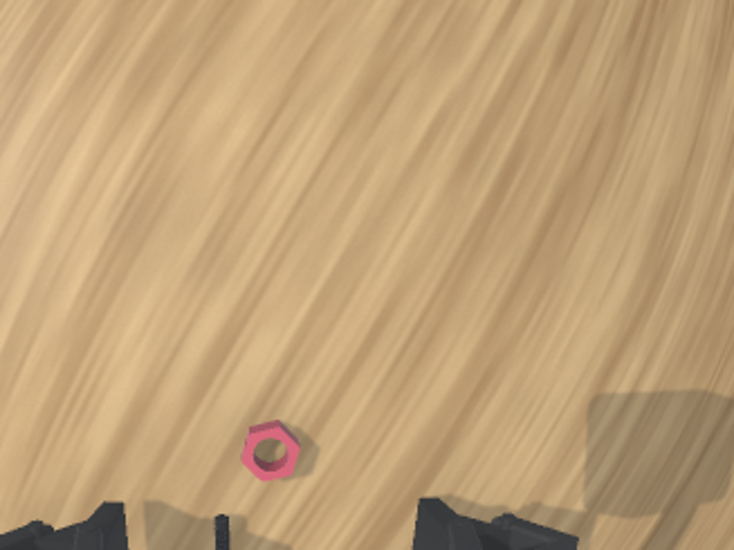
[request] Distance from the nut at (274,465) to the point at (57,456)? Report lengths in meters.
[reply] 0.073 m
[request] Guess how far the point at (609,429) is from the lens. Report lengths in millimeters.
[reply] 182 mm
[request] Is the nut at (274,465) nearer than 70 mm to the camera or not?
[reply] No
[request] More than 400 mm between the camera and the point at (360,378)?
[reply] No
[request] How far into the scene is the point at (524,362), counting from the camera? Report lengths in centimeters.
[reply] 17.3 cm
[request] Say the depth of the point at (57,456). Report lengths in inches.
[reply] 5.5 in
